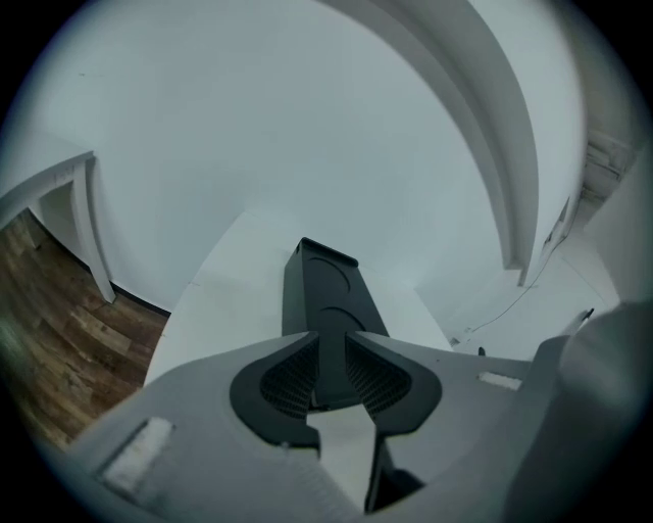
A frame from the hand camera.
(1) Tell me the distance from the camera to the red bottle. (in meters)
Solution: not in frame
(2) Give me the range from the camera to point x=196, y=156. (in meters)
Solution: approx. 0.247 m
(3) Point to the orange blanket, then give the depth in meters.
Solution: not in frame
(4) At which pixel can you see the box, and how far away, in meters?
Solution: x=328, y=286, 0.202 m
(5) i need the depth for point x=312, y=245
(in meters)
Solution: approx. 0.257 m
